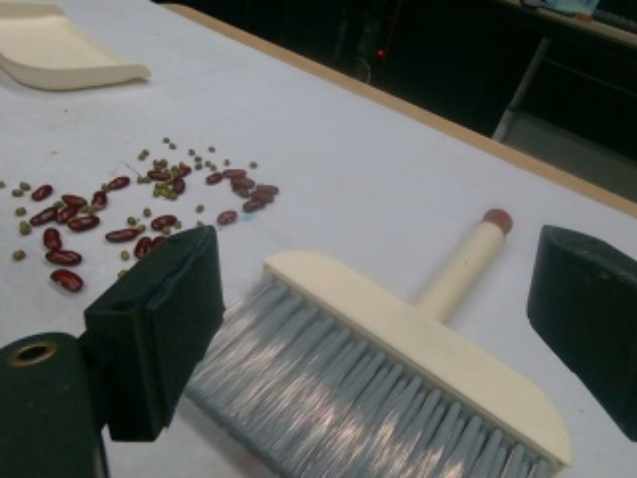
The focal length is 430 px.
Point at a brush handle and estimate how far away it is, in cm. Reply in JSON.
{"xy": [436, 303], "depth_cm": 25.1}
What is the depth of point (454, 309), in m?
0.257
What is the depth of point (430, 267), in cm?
28.3
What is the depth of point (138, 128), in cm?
33.5
